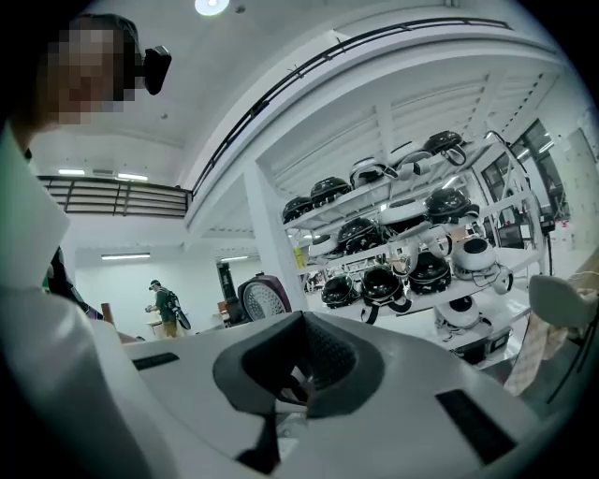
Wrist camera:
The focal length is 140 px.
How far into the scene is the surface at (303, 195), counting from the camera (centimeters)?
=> about 300.0 centimeters
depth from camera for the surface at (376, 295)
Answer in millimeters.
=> about 959 millimeters
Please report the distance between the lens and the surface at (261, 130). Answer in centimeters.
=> about 129.8 centimeters
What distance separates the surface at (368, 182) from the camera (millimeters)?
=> about 901 millimeters
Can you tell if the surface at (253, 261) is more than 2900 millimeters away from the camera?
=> yes
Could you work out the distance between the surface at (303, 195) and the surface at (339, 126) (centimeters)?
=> about 165.2 centimeters
